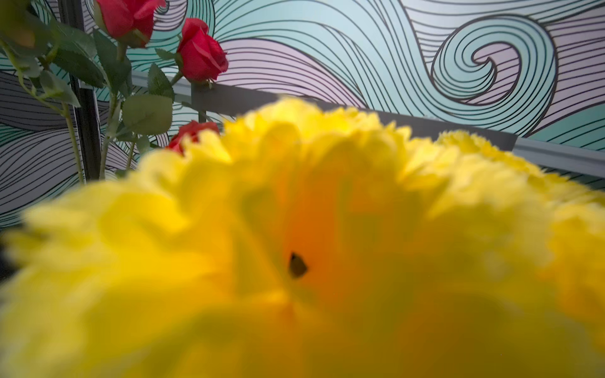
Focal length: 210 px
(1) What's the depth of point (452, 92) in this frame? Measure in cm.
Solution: 33.8 centimetres
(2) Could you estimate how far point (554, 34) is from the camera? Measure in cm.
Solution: 28.6 centimetres
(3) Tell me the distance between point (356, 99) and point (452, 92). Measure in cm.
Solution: 14.9 centimetres
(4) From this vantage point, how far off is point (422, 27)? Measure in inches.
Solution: 13.0 inches
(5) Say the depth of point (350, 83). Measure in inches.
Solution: 15.1 inches
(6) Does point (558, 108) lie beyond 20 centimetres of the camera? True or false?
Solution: True
